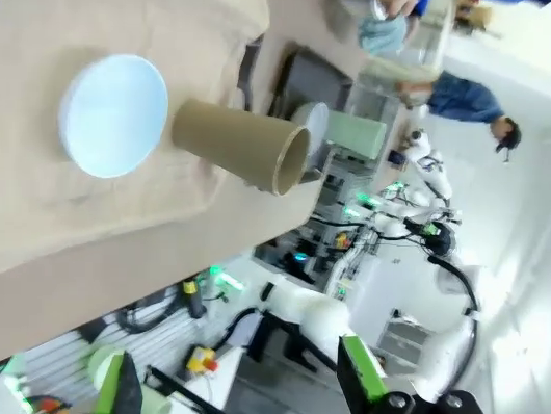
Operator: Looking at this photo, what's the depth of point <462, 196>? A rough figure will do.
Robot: roughly 493 cm
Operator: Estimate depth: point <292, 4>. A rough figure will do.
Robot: roughly 60 cm
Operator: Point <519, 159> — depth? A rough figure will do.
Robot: roughly 440 cm
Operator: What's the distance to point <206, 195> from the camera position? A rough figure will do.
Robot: roughly 56 cm
